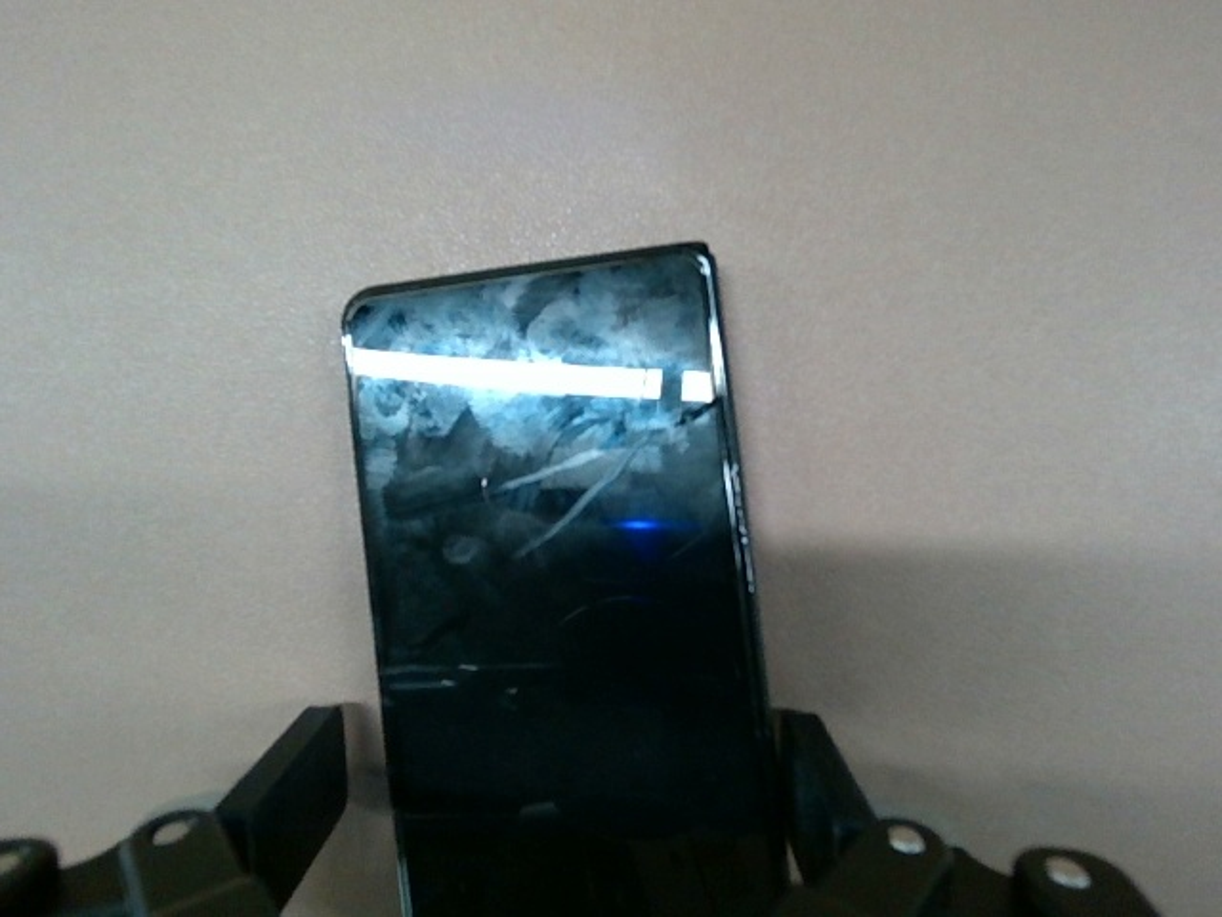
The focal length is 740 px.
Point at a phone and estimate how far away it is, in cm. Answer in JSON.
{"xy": [562, 587], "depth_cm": 13.7}
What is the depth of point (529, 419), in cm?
13.9
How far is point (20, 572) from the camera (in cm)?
15.4
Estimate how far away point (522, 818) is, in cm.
13.6
